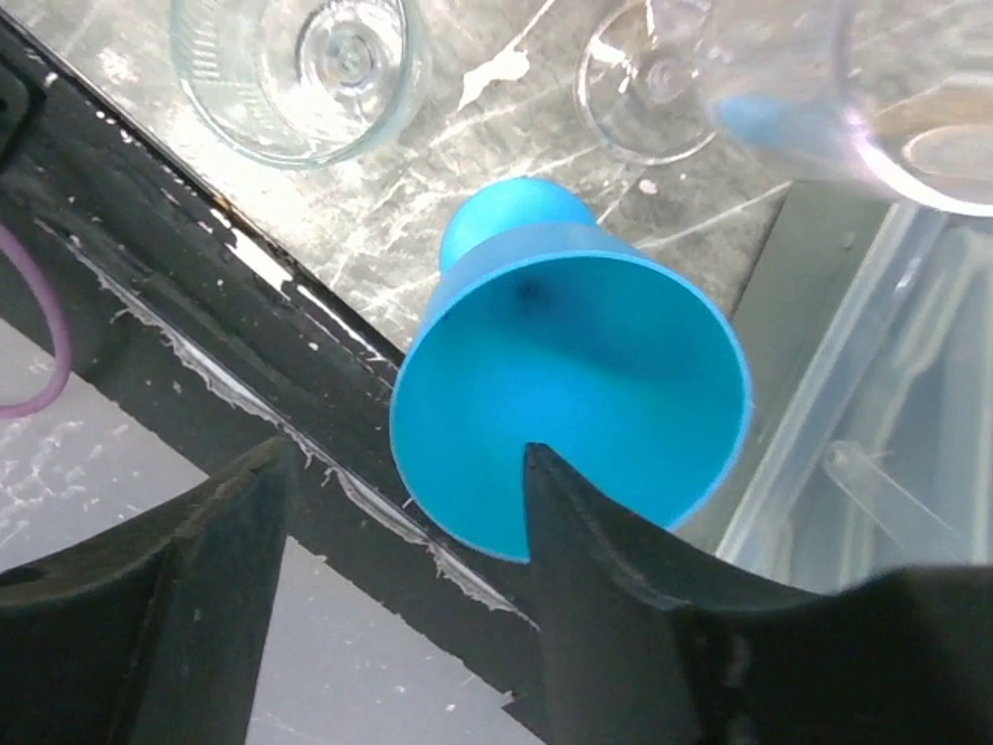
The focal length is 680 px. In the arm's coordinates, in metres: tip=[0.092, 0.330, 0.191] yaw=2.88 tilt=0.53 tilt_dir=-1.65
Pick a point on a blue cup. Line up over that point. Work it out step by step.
Blue cup: pixel (576, 356)
Spot straight below the gripper: (420, 405)
Offset right in the image ≈ 0.046 m
Offset up in the image ≈ -0.010 m (measured in the arm's xy plane; from this camera angle, the point appears above the landing spot)
Image right, in the arm's axes = (cos(yaw), sin(yaw)) = (cos(2.88), sin(2.88)) = (-0.966, 0.259)
Image up, in the arm's axes = (-sin(yaw), cos(yaw)) = (-0.259, -0.966)
Move = offset right × image right + offset up × image up = 0.046 × (-0.966, 0.259) + (-0.010) × (-0.259, -0.966) = (-0.042, 0.022) m
New position = tip + move = (0.092, 0.330) + (-0.042, 0.022) = (0.050, 0.352) m
Length of the move = √((-0.042)² + 0.022²) = 0.047 m
Lined up before moving (within 0.02 m)? 0.047 ≥ 0.02, so no
